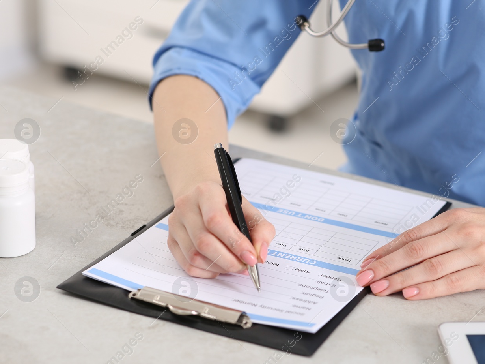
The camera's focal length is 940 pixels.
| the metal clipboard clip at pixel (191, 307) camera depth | 76.6 centimeters. |
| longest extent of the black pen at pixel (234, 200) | 13.4 centimeters. |
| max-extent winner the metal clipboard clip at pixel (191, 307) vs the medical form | The medical form. |
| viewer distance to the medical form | 85.5 centimeters. |
